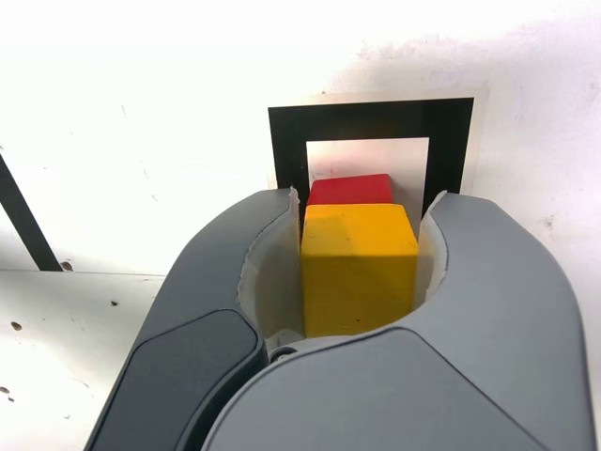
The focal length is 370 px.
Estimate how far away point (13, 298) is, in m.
0.291
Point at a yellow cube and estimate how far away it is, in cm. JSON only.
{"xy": [359, 268], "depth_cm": 12.1}
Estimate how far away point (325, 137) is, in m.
0.188
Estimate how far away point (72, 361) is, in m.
0.325
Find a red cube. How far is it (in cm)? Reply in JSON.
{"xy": [349, 191], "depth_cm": 18.0}
